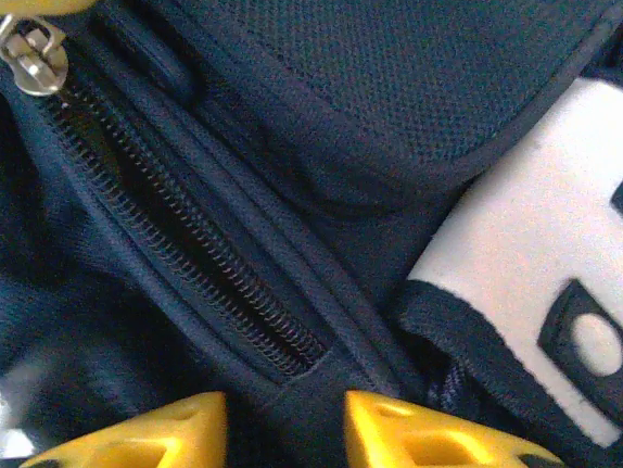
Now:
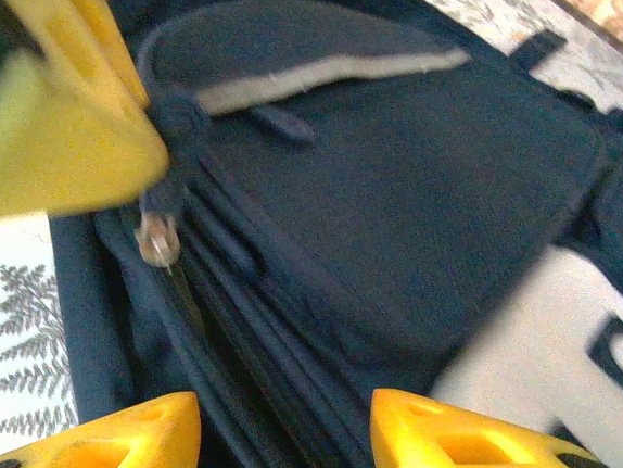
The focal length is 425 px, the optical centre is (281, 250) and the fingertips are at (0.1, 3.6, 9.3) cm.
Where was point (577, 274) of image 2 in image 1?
[607, 109]
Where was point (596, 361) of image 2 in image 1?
[621, 213]
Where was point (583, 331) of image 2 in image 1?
[609, 179]
